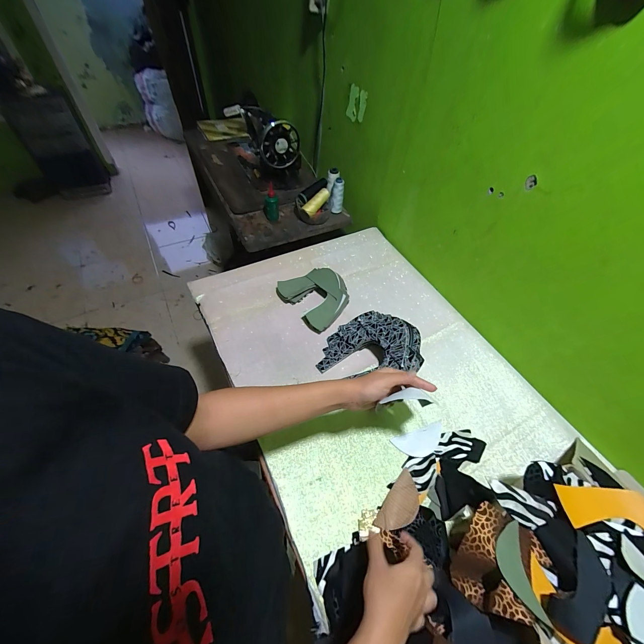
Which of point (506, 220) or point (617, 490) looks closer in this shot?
point (617, 490)

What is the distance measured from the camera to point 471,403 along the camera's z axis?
0.611 m

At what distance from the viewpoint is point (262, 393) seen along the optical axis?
0.388 meters

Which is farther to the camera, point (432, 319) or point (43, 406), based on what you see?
point (432, 319)

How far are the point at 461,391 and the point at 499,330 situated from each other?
0.183 m

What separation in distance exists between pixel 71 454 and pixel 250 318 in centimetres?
55.9

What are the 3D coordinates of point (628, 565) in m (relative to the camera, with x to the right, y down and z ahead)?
(0.375, 0.298, 0.346)

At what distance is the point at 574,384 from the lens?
562mm

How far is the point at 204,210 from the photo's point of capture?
2180 millimetres

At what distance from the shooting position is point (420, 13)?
23.40 inches

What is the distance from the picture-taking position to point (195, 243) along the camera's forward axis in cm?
188.6

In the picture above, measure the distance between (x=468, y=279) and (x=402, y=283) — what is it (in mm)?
174

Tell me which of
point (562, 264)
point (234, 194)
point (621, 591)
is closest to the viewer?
point (621, 591)

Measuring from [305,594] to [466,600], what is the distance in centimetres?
22.5

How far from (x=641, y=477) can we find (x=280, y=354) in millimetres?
727

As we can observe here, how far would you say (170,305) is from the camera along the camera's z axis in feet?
5.247

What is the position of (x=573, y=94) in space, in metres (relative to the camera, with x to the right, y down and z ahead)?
(0.372, -0.337, 0.419)

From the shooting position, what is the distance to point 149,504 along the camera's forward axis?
0.171m

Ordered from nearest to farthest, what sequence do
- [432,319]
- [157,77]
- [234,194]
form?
[432,319] < [234,194] < [157,77]

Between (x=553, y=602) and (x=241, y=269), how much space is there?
826mm

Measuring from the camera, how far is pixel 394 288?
803 mm

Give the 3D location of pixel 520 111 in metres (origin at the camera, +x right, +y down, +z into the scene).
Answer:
(0.343, -0.362, 0.487)
